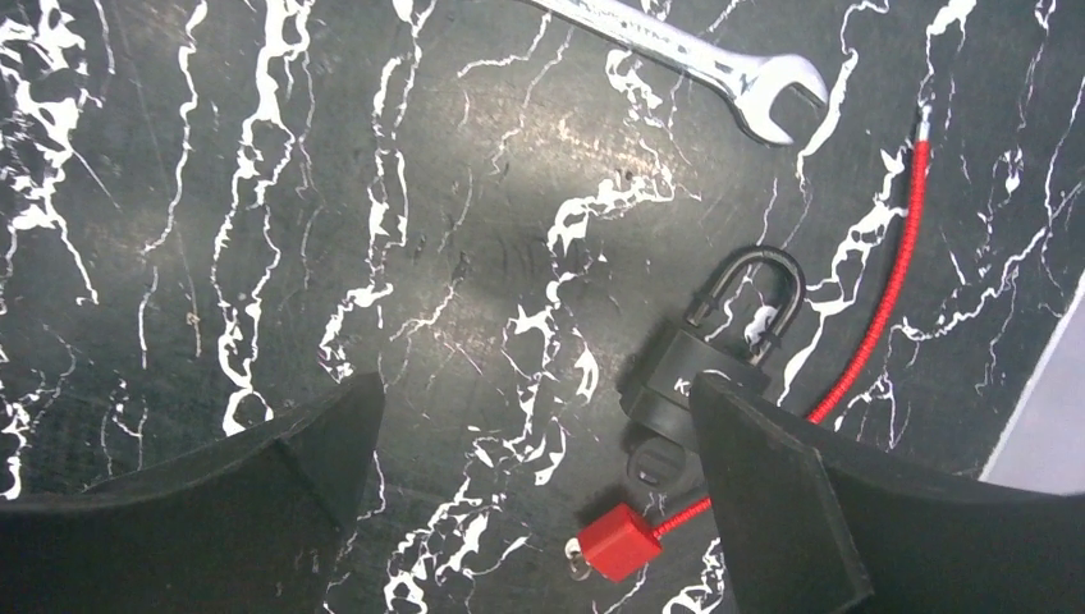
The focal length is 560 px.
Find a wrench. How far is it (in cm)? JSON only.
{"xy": [747, 77], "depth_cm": 24.5}
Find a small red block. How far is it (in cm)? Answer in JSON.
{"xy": [619, 546], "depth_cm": 27.6}
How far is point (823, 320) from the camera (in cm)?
27.2
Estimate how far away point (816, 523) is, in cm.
8.2
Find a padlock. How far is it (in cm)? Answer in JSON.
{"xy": [680, 357], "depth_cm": 25.3}
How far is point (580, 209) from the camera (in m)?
0.263
